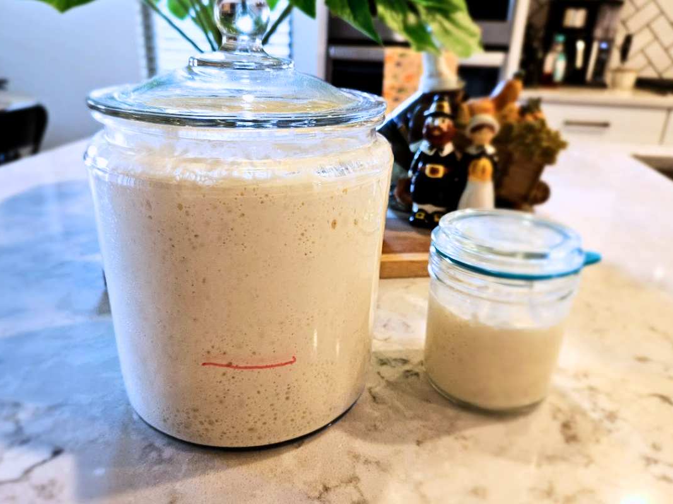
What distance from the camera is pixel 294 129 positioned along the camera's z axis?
32 cm

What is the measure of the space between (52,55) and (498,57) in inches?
81.6

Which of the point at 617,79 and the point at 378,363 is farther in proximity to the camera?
the point at 617,79

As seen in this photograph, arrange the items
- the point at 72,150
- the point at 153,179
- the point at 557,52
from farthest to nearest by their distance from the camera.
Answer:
the point at 557,52, the point at 72,150, the point at 153,179

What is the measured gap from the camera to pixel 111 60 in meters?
2.55

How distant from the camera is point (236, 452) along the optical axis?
38cm

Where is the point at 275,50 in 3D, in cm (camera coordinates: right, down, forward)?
(-30, -99, 261)

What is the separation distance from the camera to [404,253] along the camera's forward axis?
676mm

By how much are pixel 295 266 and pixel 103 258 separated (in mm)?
150

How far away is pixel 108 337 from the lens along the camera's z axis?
1.68 ft

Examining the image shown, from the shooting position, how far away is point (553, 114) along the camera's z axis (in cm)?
210

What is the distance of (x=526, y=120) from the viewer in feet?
2.73

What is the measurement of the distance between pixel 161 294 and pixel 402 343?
261 millimetres

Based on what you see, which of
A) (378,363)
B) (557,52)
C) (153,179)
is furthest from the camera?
(557,52)

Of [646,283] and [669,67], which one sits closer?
[646,283]

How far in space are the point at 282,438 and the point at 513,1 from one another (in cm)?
203

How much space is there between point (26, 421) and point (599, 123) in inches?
86.7

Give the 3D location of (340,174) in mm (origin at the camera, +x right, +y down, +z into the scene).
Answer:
(2, -48, 335)

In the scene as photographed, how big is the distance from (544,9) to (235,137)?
252 centimetres

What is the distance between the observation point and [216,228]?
31cm

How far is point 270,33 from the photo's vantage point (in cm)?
56

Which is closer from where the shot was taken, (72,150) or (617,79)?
(72,150)

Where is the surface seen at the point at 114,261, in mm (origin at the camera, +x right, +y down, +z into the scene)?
(-151, 6, 360)
